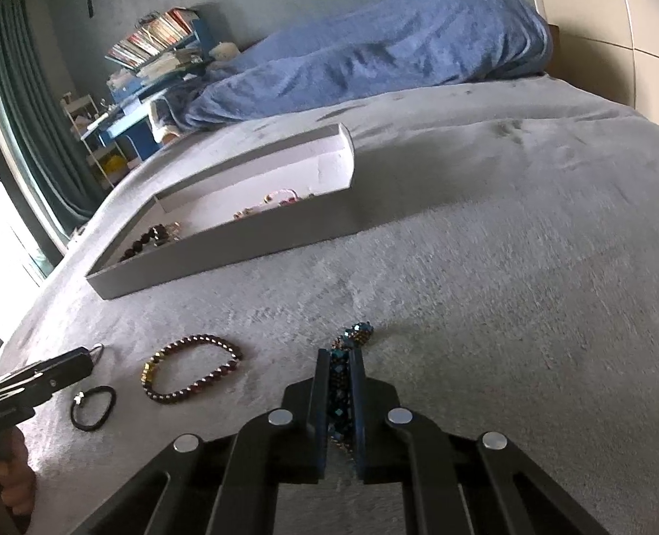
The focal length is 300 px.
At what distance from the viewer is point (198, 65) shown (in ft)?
4.033

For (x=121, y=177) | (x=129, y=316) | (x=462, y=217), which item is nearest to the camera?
(x=462, y=217)

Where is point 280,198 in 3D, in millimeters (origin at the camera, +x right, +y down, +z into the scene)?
(-49, -70, 297)

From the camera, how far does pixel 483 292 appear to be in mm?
142

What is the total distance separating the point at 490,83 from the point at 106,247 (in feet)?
2.850

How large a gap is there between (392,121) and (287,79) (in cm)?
58.6

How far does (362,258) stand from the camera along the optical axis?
0.628 ft

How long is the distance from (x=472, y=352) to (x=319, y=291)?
0.095m

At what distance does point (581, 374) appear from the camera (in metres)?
0.090

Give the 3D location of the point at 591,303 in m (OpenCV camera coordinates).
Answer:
(0.136, 0.016, 0.112)

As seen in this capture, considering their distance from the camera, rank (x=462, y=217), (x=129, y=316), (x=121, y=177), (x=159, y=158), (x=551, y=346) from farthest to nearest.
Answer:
(x=121, y=177) → (x=159, y=158) → (x=129, y=316) → (x=462, y=217) → (x=551, y=346)

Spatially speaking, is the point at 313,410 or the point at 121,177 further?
the point at 121,177

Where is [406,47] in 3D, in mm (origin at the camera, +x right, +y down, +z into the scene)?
(224, -663, 707)

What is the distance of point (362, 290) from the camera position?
17.0 cm

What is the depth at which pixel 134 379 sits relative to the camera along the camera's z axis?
16.6 cm

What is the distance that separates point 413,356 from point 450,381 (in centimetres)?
2.1

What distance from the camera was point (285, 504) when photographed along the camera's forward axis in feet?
0.295

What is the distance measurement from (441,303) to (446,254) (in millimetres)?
40

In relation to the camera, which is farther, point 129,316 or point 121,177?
point 121,177

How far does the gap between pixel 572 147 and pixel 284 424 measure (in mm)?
372

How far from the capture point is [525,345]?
11.2 centimetres

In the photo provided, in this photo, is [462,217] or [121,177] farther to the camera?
[121,177]

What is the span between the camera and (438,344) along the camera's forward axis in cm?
12.9
